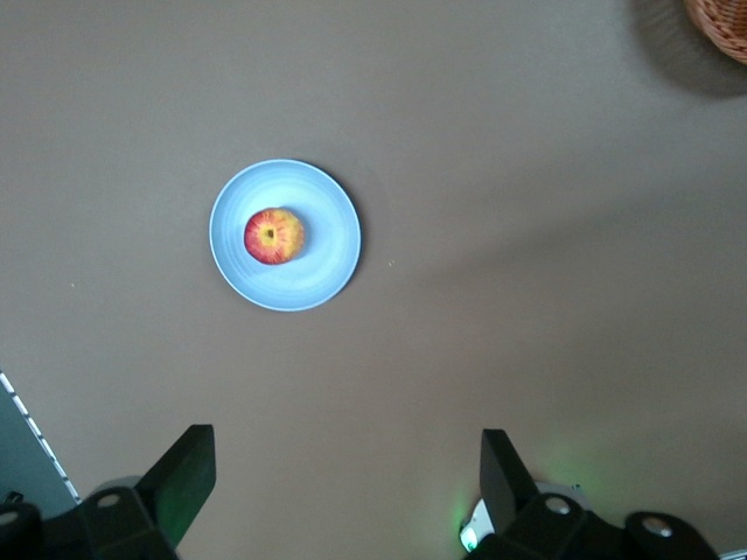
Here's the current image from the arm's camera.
For a straight-on approach to the apple at (273, 233), shift the end effector 118 millimeters left and 90 millimeters up.
In the gripper's forward direction, the gap from the tips to the apple at (273, 233) measures 402 millimeters.
